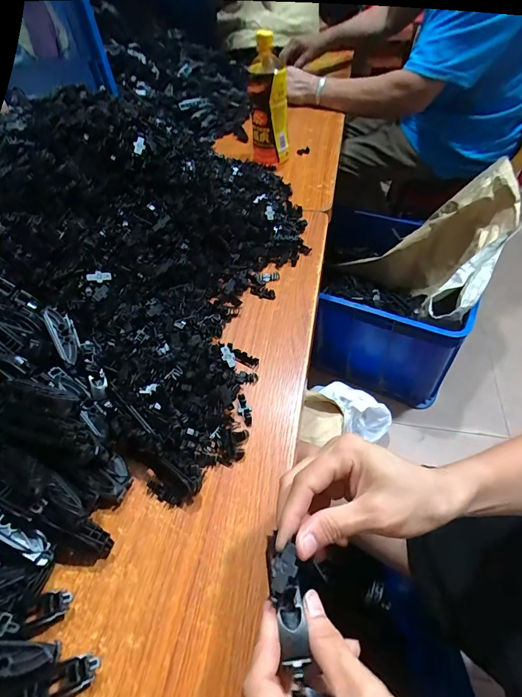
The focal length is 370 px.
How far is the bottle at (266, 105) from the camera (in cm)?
65.1
